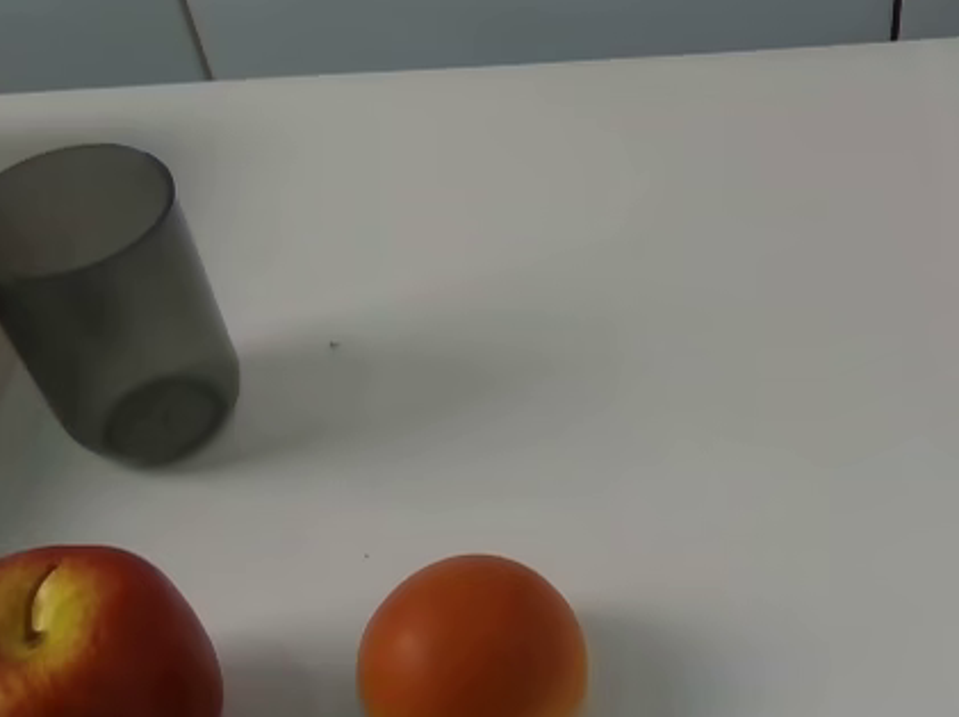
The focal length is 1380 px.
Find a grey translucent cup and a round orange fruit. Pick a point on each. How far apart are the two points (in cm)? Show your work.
Grey translucent cup: pixel (103, 308), depth ≈ 45.5 cm
Round orange fruit: pixel (472, 670), depth ≈ 38.9 cm
Offset in the image plane ≈ 16.8 cm
Depth offset = 45.5 − 38.9 = 6.6 cm
Distance = √(offset in the image plane² + depth offset²) = √(16.8² + 6.6²) = 18.0 cm
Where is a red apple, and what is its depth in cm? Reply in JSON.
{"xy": [69, 683], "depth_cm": 36.4}
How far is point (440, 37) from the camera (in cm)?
75.1
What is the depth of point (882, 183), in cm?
60.6
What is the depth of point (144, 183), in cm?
47.6
